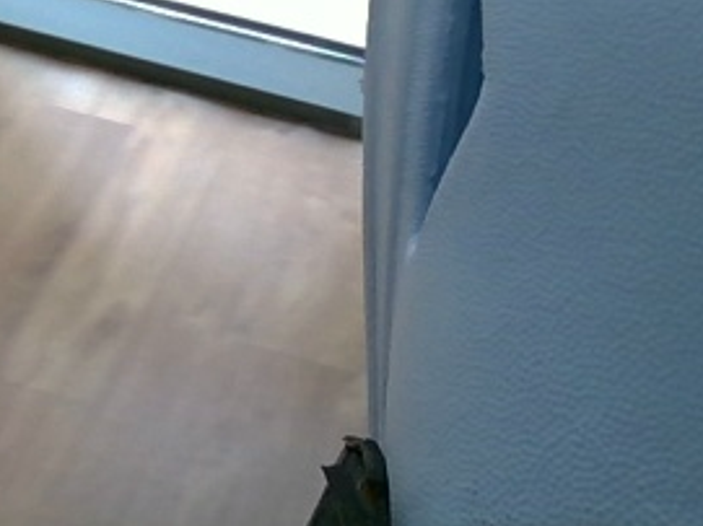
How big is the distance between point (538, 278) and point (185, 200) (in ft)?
3.263

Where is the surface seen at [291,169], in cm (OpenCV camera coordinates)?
(-6.3, -9.8, 108.0)

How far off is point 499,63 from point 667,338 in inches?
1.00

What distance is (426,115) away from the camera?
9.4cm

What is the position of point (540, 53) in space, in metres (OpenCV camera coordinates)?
(0.015, -0.016, 0.080)

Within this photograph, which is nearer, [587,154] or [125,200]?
[587,154]

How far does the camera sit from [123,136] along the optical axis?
1101mm

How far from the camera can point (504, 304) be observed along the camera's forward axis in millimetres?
78

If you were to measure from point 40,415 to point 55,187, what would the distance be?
0.263 meters

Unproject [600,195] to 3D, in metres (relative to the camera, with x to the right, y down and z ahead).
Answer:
(0.018, -0.005, 0.076)

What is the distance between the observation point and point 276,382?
0.936m

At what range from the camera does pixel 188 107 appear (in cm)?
113.0

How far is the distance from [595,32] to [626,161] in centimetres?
1.1

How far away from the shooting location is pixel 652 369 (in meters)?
0.072

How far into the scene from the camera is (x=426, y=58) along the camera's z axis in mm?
94

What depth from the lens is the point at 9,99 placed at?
1123 mm

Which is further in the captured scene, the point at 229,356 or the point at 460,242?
the point at 229,356

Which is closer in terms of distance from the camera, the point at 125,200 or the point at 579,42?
the point at 579,42

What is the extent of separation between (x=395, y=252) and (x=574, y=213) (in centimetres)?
2.5

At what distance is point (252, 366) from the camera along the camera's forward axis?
944mm

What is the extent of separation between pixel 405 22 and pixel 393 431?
40 millimetres
